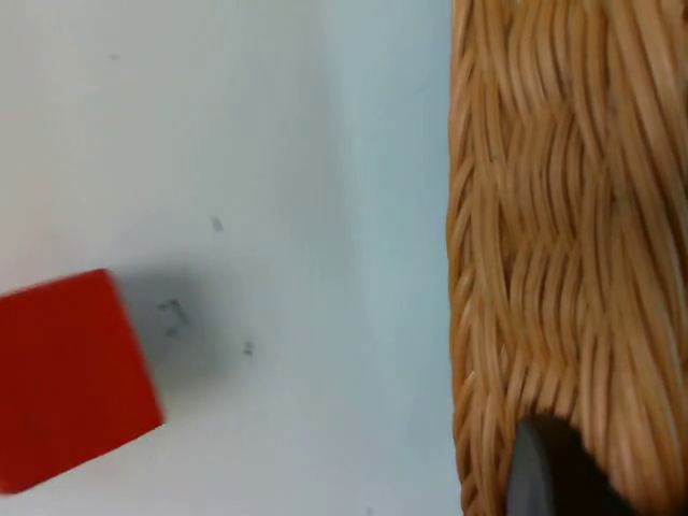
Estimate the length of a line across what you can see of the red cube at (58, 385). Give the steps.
True size ~ 5.0 cm
Edges: (26, 289), (84, 461)
Size in pixels = sqrt((84 - 26)**2 + (461 - 289)**2) = 182 px
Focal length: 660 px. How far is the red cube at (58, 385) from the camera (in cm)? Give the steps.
Distance from the camera = focal length * true size / size in pixels = 660 * 5.0 / 182 = 18.1 cm
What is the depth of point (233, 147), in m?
0.30
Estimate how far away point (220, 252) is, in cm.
28.7
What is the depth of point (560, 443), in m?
0.10
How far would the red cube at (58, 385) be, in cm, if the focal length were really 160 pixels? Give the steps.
Distance from the camera = focal length * true size / size in pixels = 160 * 5.0 / 182 = 4.4 cm
